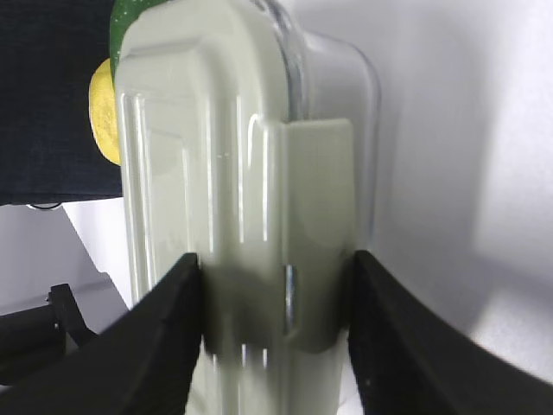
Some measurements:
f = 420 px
Q: What's the distance to the spot at pixel (246,143) from the camera position in inches? A rough figure will do.
A: Around 4 inches.
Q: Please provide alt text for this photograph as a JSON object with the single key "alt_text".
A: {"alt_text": "A pale green container between the black fingers of a gripper, with yellow and green items partly visible behind it."}
Q: which is deeper the spot at pixel (410,63) or the lunch box located at (234,173)
A: The spot at pixel (410,63).
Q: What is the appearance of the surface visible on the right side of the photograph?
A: It is a plain, smooth surface of a light grey or whitish colour.
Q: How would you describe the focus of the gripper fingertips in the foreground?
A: Soft and blurred
Q: What is the distance between the camera and the spot at pixel (348,216) in inches? A rough figure will do.
A: Around 4 inches.
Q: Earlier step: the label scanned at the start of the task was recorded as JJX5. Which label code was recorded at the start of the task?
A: The label code recorded at the start of the task was JJX5.
Q: Tell me how far it is between the lunch box located at (234,173) and the spot at pixel (435,32). (Unit: inches) A rough figure will do.
A: Around 3 inches.
